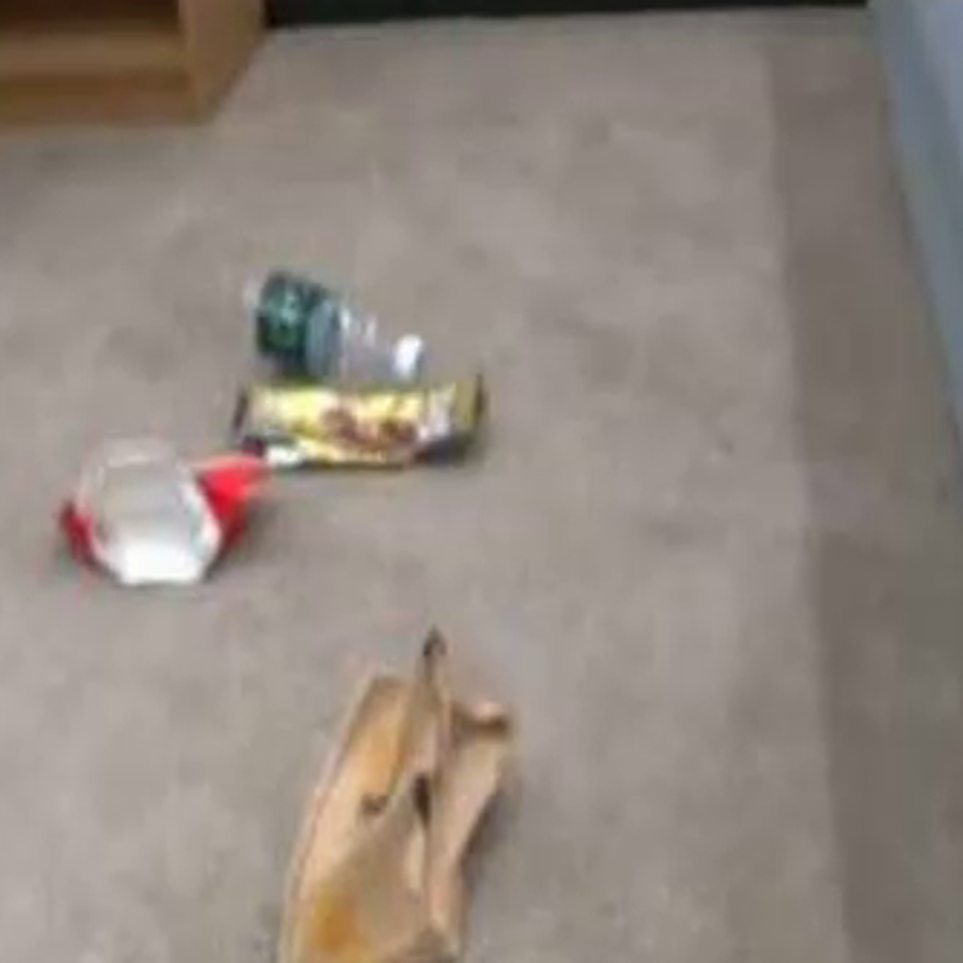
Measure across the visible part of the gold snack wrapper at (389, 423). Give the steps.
True span ≈ 20.4 cm
Endpoints: (234, 430), (482, 419)
Span in the image = √((482 − 234)² + (430 − 419)²) = 248 px
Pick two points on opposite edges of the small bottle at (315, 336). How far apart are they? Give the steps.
True span ≈ 15.1 cm
Endpoints: (249, 303), (408, 383)
Span in the image = √((408 − 249)² + (383 − 303)²) = 178 px
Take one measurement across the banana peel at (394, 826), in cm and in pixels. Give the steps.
True span ≈ 8.9 cm
Endpoints: (310, 804), (466, 845)
Span in the image = √((466 − 310)² + (845 − 804)²) = 161 px
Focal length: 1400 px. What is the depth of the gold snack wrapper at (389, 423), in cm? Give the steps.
Distance from the camera = focal length × true span ÷ span in the image = 1400 × 20.4 ÷ 248 = 115.2 cm
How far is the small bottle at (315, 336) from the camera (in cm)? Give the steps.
Distance from the camera = focal length × true span ÷ span in the image = 1400 × 15.1 ÷ 178 = 118.8 cm
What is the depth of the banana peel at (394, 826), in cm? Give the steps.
Distance from the camera = focal length × true span ÷ span in the image = 1400 × 8.9 ÷ 161 = 77.4 cm
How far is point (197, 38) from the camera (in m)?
1.727
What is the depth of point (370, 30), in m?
1.958
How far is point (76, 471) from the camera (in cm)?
116.2
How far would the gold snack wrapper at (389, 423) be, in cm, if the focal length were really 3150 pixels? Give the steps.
Distance from the camera = focal length × true span ÷ span in the image = 3150 × 20.4 ÷ 248 = 259.1 cm
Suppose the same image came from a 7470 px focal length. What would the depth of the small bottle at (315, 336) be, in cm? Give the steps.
Distance from the camera = focal length × true span ÷ span in the image = 7470 × 15.1 ÷ 178 = 633.7 cm
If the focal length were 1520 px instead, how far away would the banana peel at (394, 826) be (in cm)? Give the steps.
Distance from the camera = focal length × true span ÷ span in the image = 1520 × 8.9 ÷ 161 = 84.0 cm
